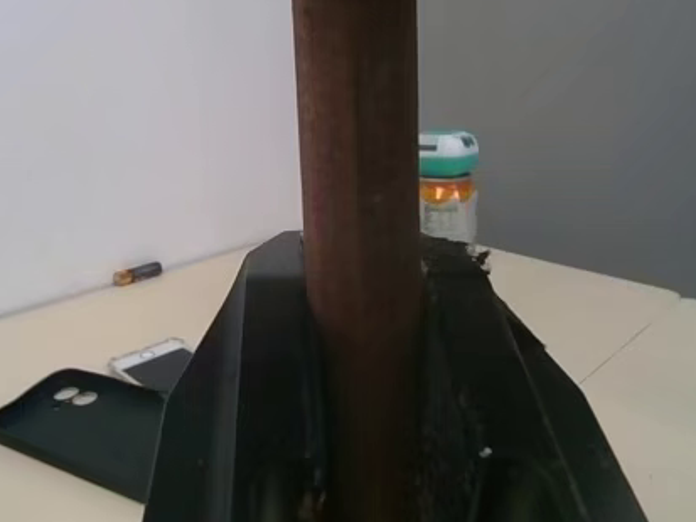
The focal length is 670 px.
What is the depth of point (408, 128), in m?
0.068
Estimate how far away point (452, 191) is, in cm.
57.2
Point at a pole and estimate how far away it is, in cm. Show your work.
Pixel: (353, 122)
Edges: (304, 235), (418, 233)
Apparent size = sqrt((418 - 304)^2 + (235 - 233)^2) = 114 px
Physical size ≈ 1.2 cm
Distance = focal length * physical size / apparent size = 670 * 1.2 / 114 = 7.1 cm
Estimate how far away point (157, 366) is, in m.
0.456
